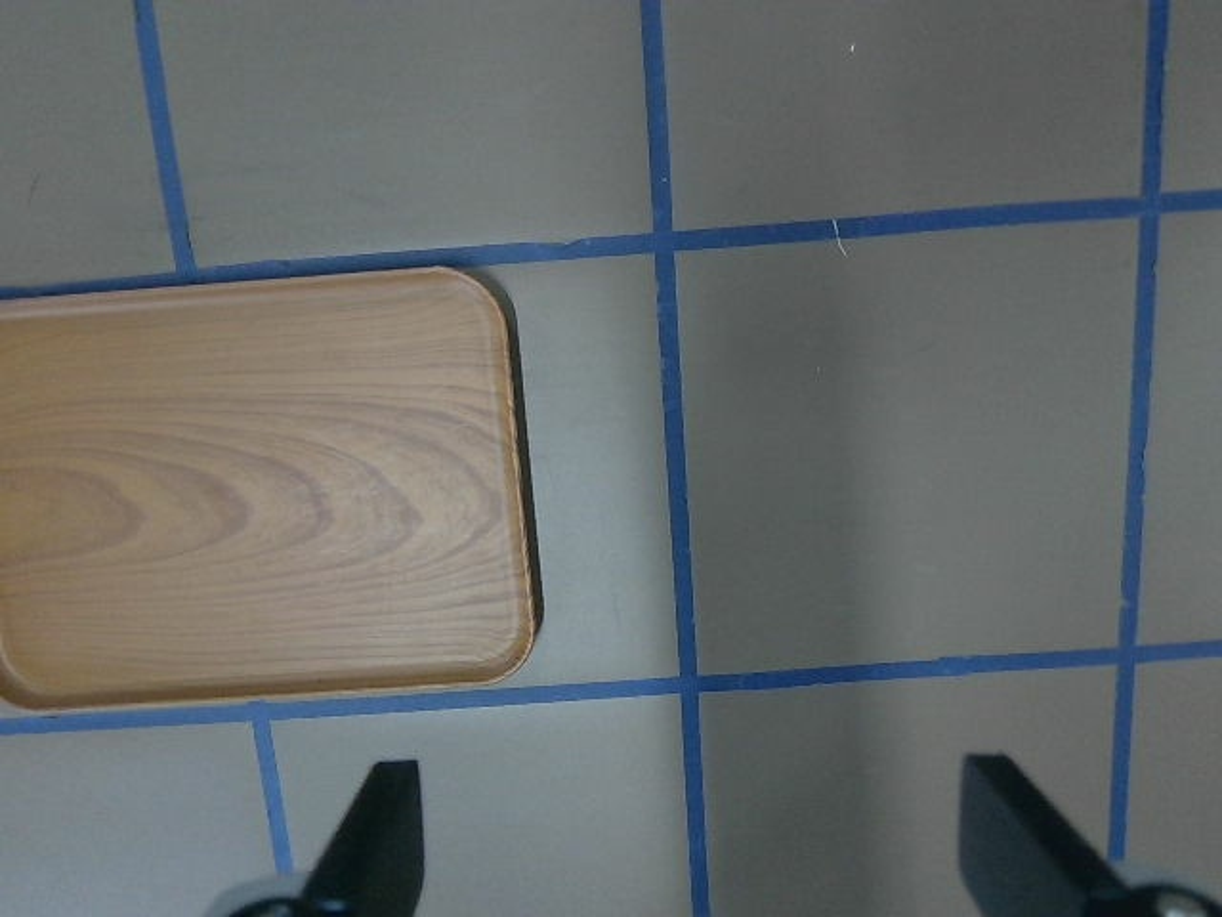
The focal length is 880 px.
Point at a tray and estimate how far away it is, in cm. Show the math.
Location: (264, 478)
Edge pixels: (248, 283), (271, 693)
Size in pixels = √((271 − 248)² + (693 − 283)²) = 411 px
True size ≈ 22.5 cm
Depth = focal length × true size / size in pixels = 880 × 22.5 / 411 = 48.2 cm
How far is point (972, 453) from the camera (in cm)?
46.4
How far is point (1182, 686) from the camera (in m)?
0.490
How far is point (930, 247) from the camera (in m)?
0.442
